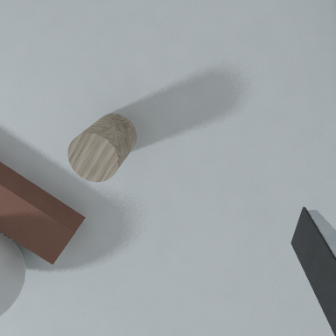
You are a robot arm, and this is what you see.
depth check: the surface at [113, 50] vs the block @ [5, 198], which is farther

The block @ [5, 198] is deeper.

Not the pixel distance, the real one: how far is the block @ [5, 198] from the cylinder @ [102, 148]?

They're about 8.1 cm apart.

Tell me the depth offset from the cylinder @ [102, 148] to the surface at [48, 182].

Approximately 5.2 cm.

Determine whether the surface at [235, 86] is located at a distance greater than 37 cm from the camera.

No.

Is the surface at [268, 0] in front of the surface at [1, 48], as seen from the camera?

Yes.

Tell me how far into the scene the surface at [116, 81] sits, measured from the camera.

Approximately 16.2 cm.

